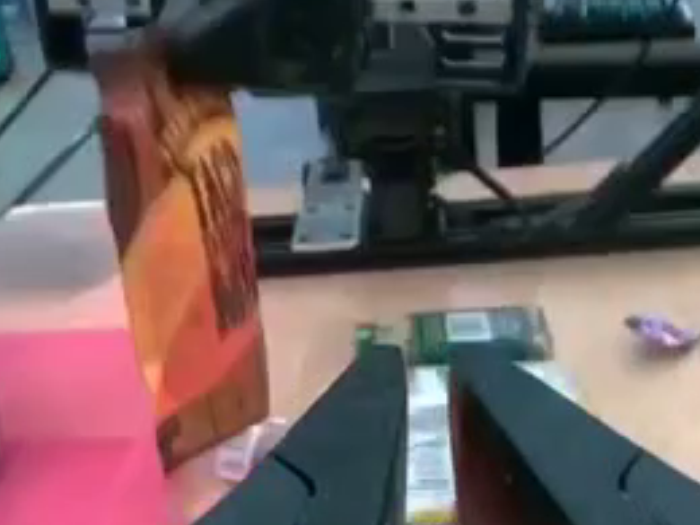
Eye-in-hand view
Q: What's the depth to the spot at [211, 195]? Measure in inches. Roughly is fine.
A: 10 inches
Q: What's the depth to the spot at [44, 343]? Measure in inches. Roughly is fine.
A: 19 inches
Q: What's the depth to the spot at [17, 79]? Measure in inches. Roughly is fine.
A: 182 inches
